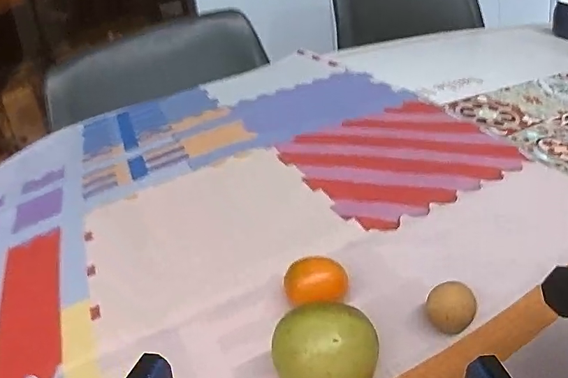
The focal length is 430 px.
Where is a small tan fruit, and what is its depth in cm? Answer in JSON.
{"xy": [450, 307], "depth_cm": 21.0}
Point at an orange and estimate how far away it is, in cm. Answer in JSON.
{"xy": [314, 279], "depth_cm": 22.9}
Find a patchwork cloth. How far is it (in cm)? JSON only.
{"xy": [219, 218], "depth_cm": 32.6}
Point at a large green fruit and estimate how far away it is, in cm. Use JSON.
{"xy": [325, 356], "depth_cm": 17.2}
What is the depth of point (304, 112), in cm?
47.3
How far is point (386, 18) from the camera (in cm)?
82.9
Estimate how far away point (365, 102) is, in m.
0.48
